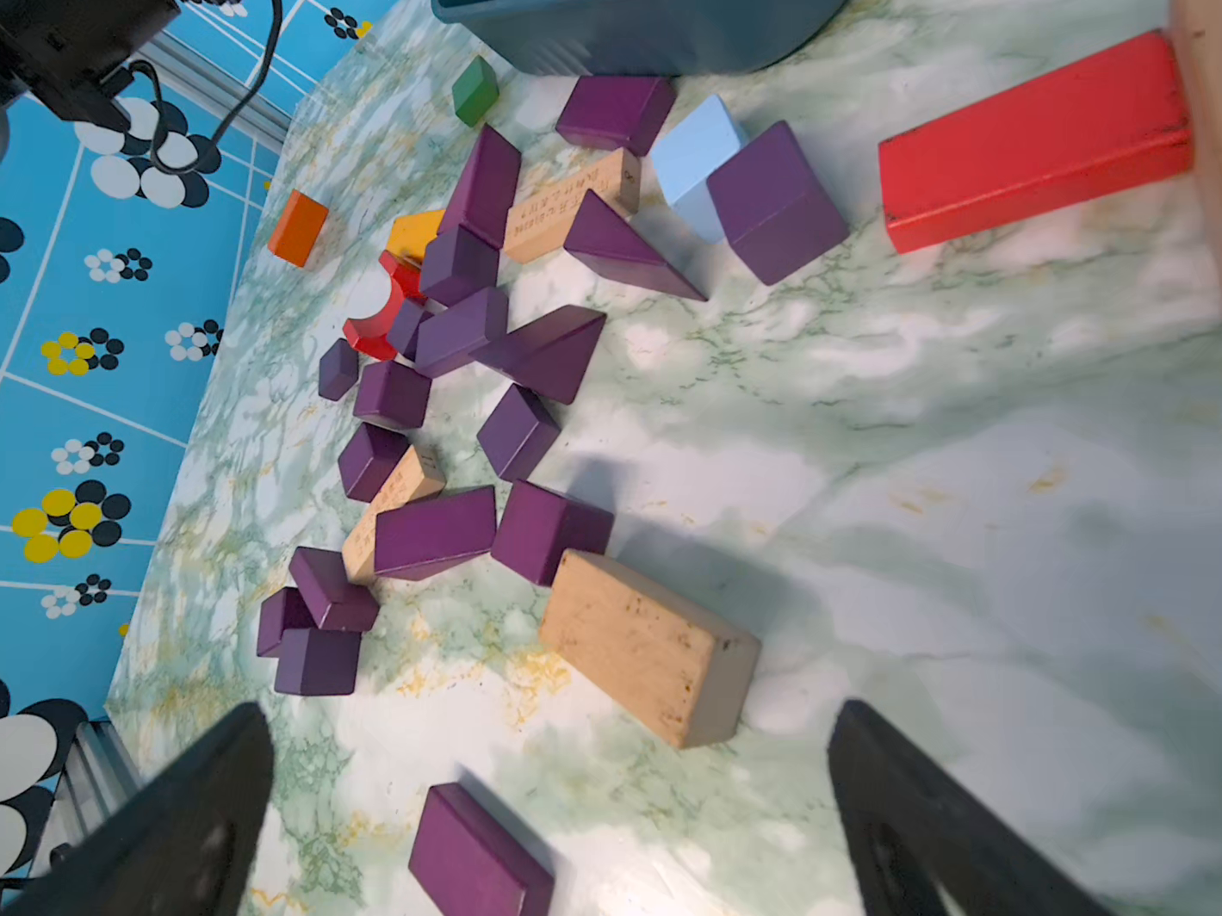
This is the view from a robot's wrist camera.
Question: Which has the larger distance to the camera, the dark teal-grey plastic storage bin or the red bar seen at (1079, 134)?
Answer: The farther one is the dark teal-grey plastic storage bin.

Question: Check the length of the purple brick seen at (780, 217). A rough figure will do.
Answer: Roughly 4 cm.

